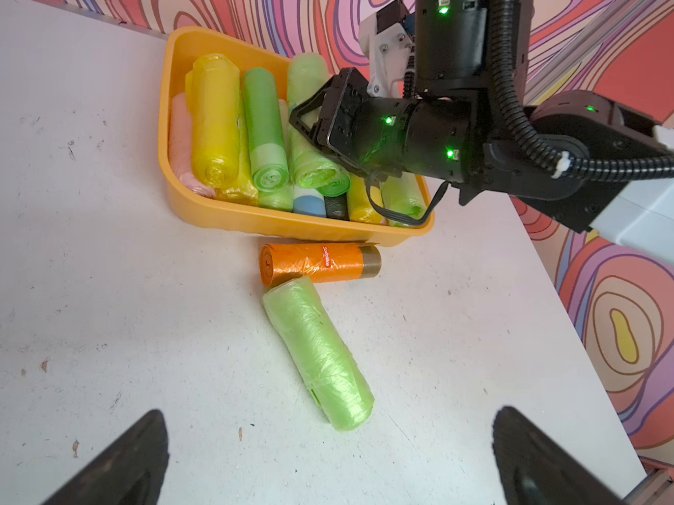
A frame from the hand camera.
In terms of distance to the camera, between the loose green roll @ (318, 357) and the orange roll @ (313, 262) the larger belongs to the orange roll.
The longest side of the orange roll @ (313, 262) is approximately 15 cm.
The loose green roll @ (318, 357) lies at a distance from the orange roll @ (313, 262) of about 10 cm.
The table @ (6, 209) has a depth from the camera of 29 cm.
